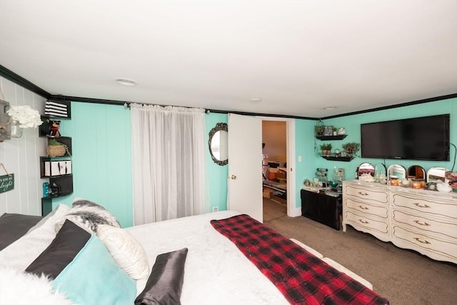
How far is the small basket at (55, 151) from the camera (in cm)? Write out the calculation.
Edges: (46, 151), (66, 150)
Physical size ≈ 23.7 cm
Size in the image = √((66 − 46)² + (151 − 150)²) = 20 px
Focal length ≈ 190 px
Depth = focal length × physical size / size in the image = 190 × 23.7 / 20 = 225.2 cm
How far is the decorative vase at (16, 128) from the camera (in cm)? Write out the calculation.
Edges: (15, 121), (15, 137)
Physical size ≈ 13.9 cm
Size in the image = 137 − 121 = 16 px
Depth = focal length × physical size / size in the image = 190 × 13.9 / 16 = 165.1 cm
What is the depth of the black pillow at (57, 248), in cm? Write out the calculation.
Edges: (79, 226), (38, 275)
Physical size ≈ 30.6 cm
Size in the image = √((79 − 38)² + (275 − 226)²) = 64 px
Depth = focal length × physical size / size in the image = 190 × 30.6 / 64 = 90.8 cm
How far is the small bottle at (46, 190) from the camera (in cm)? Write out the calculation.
Edges: (45, 182), (46, 197)
Physical size ≈ 18.5 cm
Size in the image = √((46 − 45)² + (197 − 182)²) = 15 px
Depth = focal length × physical size / size in the image = 190 × 18.5 / 15 = 234.3 cm
